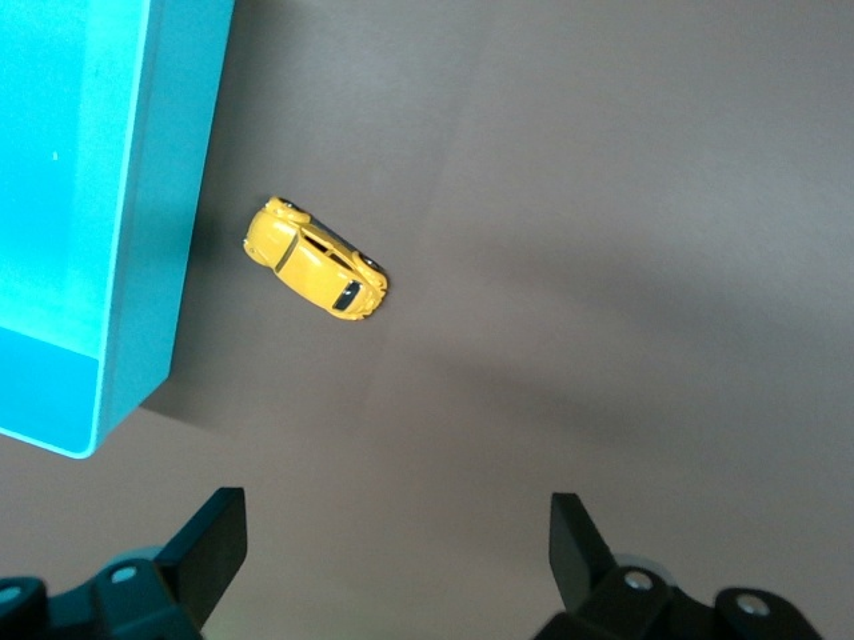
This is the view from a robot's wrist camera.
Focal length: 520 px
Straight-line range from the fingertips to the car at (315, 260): 22.2 cm.
